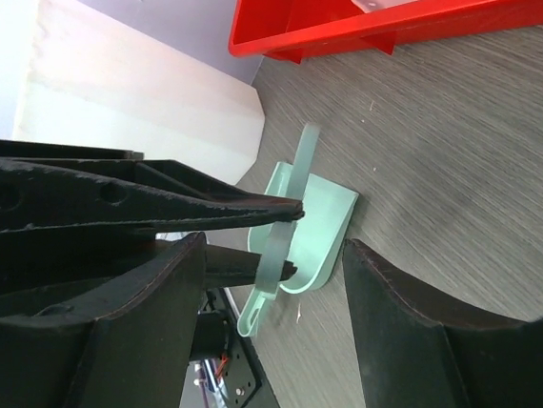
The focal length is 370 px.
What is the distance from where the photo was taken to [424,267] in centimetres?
31.1

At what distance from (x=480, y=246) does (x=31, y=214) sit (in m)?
0.282

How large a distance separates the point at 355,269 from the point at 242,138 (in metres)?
0.419

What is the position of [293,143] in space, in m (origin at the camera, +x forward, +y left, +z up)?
(0.472, -0.029, 0.077)

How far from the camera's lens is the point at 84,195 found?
0.130 m

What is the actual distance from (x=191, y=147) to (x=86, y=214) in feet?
1.162

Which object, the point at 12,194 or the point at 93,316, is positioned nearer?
the point at 93,316

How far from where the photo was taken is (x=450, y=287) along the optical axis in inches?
11.45

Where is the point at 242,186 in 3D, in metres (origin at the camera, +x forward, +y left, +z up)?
(0.560, 0.043, 0.026)

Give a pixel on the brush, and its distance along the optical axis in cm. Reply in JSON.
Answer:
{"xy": [284, 226], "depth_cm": 16.6}

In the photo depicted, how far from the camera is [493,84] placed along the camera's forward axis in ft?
0.912

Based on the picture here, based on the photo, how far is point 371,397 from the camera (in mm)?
100

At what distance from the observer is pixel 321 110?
17.16 inches

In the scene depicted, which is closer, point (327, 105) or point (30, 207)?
point (30, 207)

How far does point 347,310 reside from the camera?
373mm

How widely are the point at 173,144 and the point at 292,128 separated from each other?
0.150 metres

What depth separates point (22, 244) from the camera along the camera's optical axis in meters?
0.122

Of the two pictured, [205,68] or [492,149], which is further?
[205,68]
